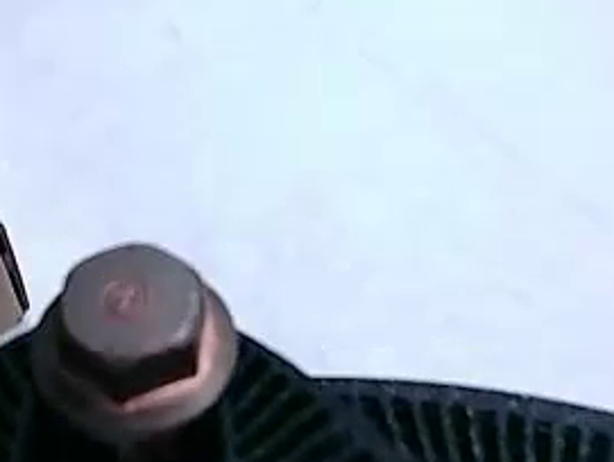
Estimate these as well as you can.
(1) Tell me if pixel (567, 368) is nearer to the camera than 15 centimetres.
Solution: Nope
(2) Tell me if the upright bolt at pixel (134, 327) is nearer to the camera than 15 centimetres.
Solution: Yep
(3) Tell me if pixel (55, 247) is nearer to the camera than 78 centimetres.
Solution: Yep
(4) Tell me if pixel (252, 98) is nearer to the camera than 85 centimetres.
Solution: Yep
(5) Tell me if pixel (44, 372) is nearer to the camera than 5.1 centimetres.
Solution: Nope
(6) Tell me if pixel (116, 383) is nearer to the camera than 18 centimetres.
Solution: Yep
